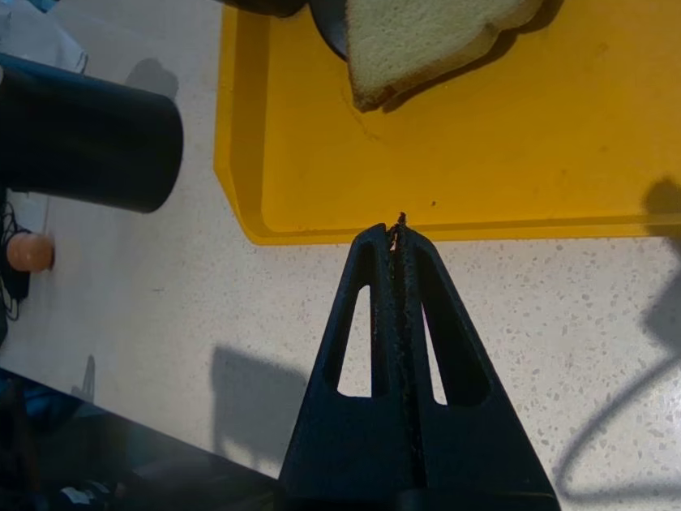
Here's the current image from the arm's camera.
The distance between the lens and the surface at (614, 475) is 26 cm.
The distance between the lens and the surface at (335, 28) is 38 cm.
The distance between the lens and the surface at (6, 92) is 44 cm.
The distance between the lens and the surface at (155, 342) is 56 cm.
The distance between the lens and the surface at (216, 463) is 49 cm.
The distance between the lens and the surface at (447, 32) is 30 cm.
